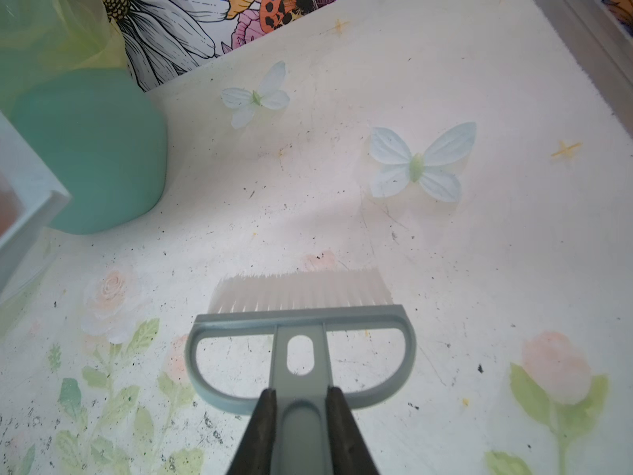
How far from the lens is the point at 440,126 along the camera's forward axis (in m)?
0.294

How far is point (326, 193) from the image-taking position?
0.300 m

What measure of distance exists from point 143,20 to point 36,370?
1.567 feet

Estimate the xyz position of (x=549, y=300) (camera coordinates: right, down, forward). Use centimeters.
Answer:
(18.3, 4.7, 21.8)

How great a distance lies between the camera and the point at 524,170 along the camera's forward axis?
0.257m

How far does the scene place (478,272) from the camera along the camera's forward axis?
23.7 cm

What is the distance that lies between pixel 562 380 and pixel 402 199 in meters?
0.179

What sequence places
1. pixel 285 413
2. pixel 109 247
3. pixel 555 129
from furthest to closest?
pixel 109 247 → pixel 555 129 → pixel 285 413

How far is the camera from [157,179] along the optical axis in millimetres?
354

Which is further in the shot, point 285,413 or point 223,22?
point 223,22

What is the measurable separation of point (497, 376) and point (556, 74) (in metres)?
0.275

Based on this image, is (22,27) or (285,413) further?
(22,27)

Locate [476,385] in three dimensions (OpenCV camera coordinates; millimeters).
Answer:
(124, 108, 210)

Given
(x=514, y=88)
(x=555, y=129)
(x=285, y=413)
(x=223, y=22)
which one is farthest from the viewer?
(x=223, y=22)

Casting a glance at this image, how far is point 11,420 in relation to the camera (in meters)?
0.305

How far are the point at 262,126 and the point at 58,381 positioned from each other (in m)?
0.399

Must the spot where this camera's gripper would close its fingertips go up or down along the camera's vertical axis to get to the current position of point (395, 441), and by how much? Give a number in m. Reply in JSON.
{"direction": "down", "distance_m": 0.098}

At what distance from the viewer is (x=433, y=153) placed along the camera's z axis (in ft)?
0.935

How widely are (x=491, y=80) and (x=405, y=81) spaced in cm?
8.5

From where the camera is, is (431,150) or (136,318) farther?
(136,318)

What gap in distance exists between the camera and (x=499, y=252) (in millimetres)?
238

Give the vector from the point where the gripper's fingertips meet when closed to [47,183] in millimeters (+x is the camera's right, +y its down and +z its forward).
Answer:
(-100, -75, 8)

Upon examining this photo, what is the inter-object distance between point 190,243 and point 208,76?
26.5 cm

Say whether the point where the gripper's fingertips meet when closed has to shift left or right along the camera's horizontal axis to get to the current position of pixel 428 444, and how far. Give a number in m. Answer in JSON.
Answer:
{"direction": "right", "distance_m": 0.093}

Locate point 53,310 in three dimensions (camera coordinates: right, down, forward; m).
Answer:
(-0.369, 0.095, 0.347)

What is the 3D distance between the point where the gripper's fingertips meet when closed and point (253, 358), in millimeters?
186

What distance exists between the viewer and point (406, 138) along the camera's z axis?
0.298 meters
